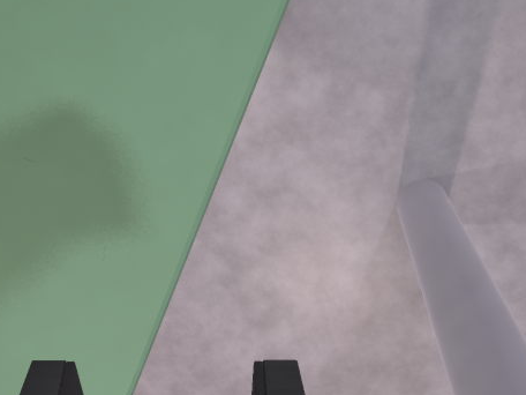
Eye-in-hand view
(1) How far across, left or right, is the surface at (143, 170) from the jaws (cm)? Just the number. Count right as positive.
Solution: -2.1
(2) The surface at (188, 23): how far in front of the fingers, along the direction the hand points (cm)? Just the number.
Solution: 16.1
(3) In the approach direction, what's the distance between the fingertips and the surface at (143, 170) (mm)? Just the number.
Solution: 143
